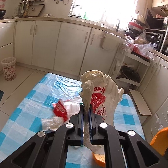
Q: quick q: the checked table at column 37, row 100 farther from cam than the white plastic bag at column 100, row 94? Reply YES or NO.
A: YES
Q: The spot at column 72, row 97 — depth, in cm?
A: I'd say 38.1 centimeters.
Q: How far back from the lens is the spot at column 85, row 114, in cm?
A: Its depth is about 11.2 centimeters.
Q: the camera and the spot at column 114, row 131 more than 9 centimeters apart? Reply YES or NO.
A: NO
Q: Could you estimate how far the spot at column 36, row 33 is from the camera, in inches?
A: 37.0 inches from the camera.
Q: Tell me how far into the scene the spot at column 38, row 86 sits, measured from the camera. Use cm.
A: 37.3 centimeters or so.
